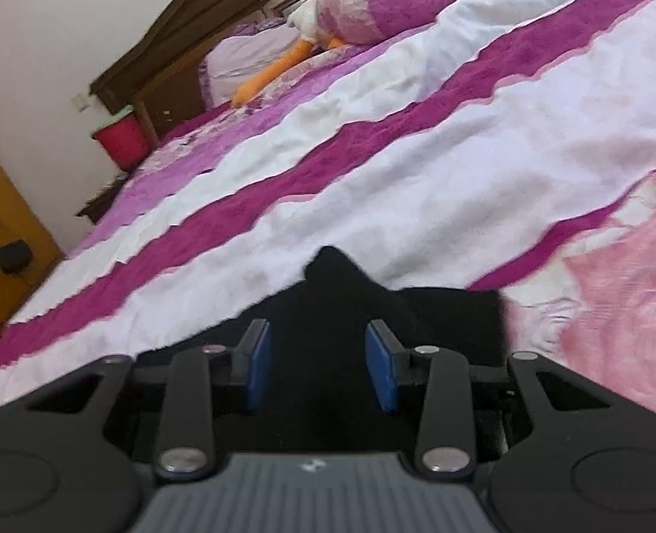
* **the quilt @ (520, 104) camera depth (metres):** 0.301
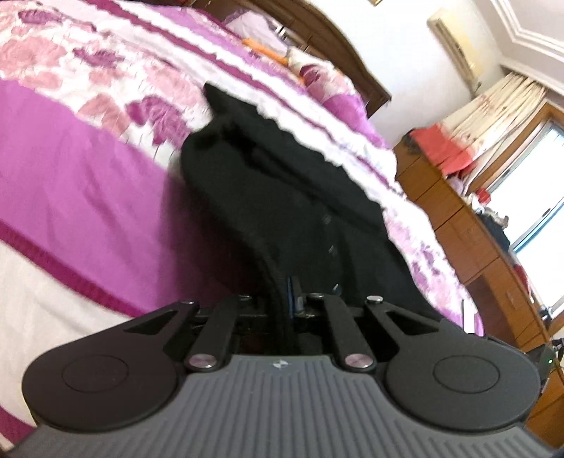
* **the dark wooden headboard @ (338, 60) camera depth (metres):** 1.952
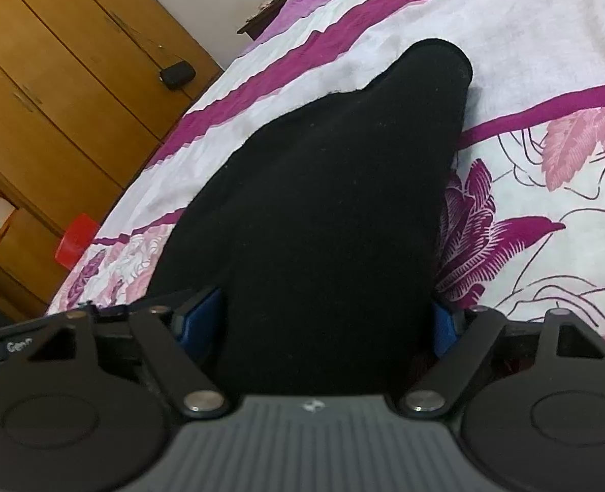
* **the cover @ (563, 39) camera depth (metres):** 0.143
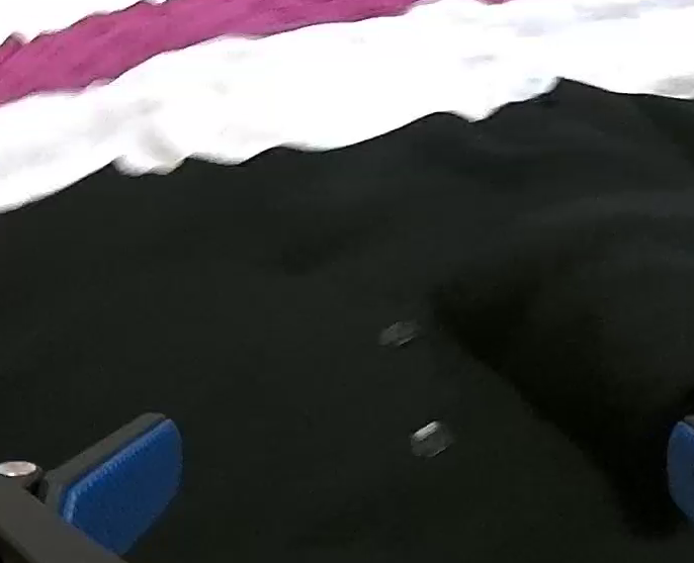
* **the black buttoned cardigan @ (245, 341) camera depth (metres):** 0.274
